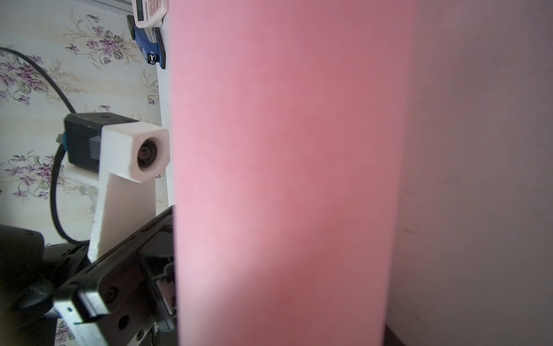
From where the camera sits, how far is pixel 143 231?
0.457ft

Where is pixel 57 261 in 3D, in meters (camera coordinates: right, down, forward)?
(-0.168, 0.064, 0.148)

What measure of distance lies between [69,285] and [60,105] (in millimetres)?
659

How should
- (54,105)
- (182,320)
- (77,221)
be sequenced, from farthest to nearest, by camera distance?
(77,221) → (54,105) → (182,320)

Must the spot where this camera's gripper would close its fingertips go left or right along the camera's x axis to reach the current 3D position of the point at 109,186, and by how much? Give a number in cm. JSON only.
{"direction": "left", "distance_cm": 10.2}

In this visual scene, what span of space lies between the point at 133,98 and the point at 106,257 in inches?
25.35

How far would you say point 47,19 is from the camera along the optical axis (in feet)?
1.577

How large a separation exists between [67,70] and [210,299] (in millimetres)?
762

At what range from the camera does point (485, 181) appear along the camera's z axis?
54mm

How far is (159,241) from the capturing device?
133mm

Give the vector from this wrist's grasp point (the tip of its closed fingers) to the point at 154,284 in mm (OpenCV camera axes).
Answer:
(-83, 19, 34)

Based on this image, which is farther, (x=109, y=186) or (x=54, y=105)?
(x=54, y=105)

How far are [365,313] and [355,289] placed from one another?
0.010m

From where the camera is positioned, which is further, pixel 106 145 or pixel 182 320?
pixel 106 145

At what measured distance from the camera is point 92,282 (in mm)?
105

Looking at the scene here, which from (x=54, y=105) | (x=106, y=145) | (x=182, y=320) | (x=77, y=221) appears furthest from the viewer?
(x=77, y=221)

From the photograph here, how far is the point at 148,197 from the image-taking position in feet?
0.472

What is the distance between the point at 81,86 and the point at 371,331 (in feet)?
2.572

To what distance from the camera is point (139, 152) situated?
0.121m

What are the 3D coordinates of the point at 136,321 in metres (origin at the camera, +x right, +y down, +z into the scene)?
(-0.092, 0.091, 0.126)

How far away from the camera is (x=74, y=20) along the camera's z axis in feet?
1.658

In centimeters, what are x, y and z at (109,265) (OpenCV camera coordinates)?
(-9.9, 5.1, 11.3)

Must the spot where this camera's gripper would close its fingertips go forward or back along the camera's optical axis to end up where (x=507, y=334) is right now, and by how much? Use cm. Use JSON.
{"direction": "back", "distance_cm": 4.1}

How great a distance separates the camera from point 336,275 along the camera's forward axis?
0.060m

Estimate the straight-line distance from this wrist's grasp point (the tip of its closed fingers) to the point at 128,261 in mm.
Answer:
97

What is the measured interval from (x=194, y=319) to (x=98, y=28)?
2.582 ft

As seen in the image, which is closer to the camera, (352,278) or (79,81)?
(352,278)
